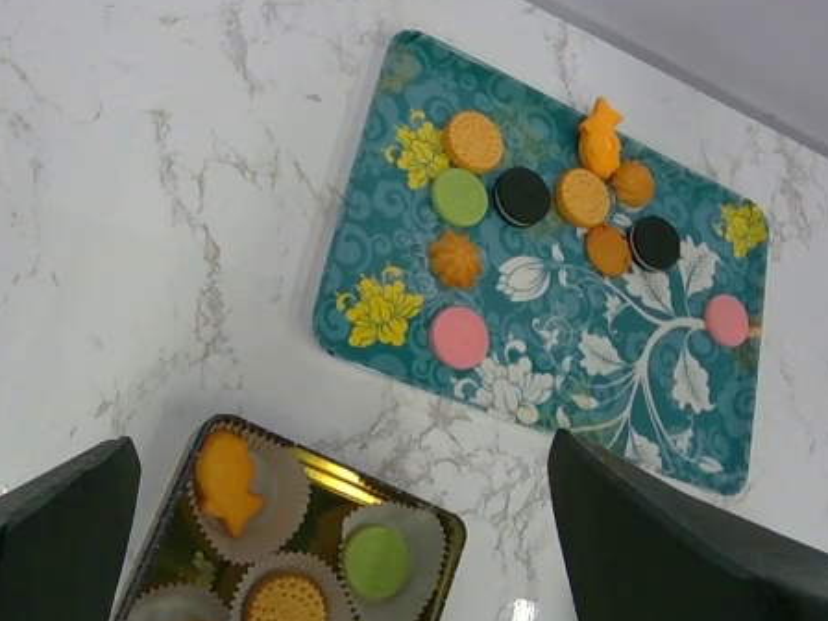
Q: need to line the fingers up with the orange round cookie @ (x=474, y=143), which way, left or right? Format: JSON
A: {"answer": "right"}
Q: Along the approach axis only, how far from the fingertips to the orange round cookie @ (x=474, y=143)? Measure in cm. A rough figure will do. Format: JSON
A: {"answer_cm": 39}
